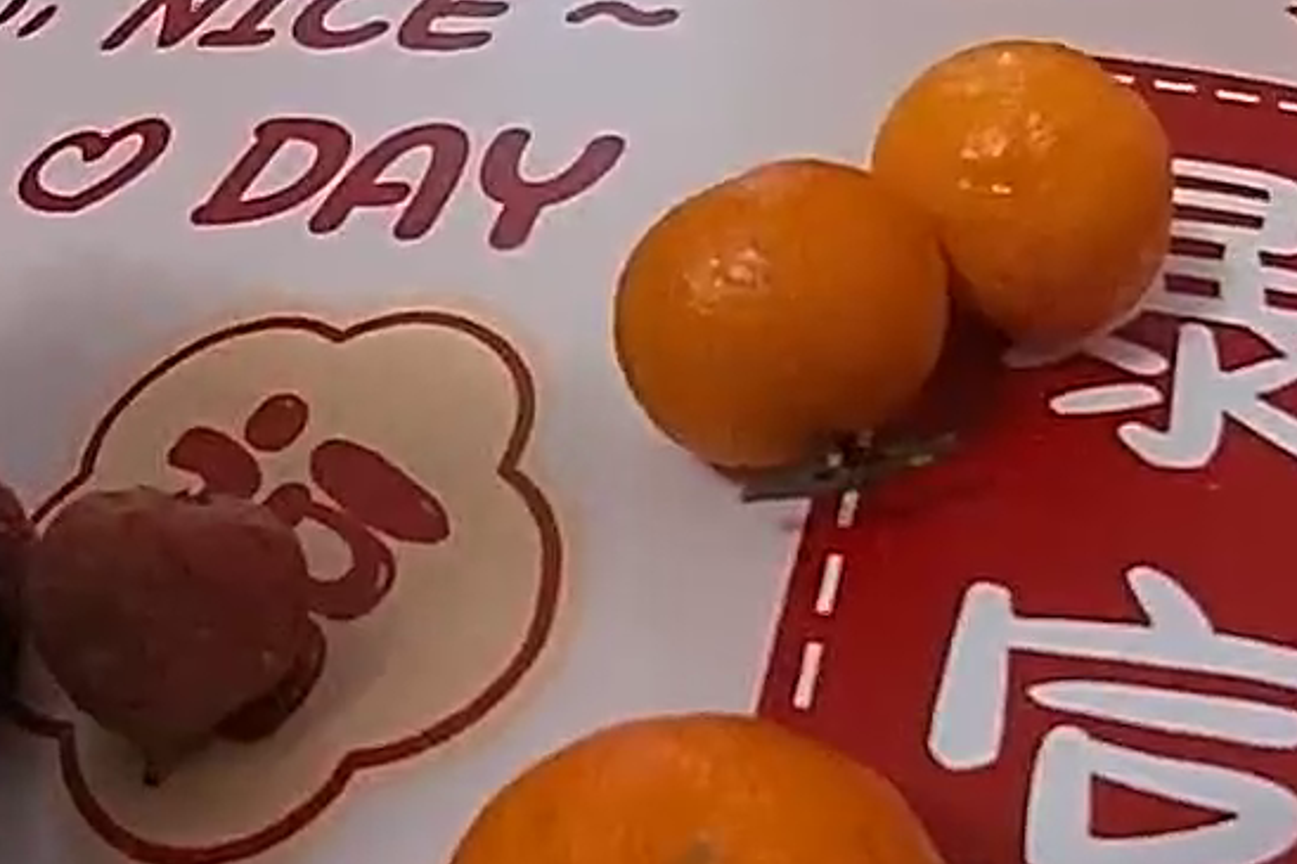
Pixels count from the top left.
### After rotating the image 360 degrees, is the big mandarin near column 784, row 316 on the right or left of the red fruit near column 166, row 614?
right

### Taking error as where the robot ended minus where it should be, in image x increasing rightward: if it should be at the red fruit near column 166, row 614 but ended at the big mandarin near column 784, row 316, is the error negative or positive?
positive

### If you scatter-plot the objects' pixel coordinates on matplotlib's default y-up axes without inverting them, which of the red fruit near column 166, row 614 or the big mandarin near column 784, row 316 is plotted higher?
the red fruit

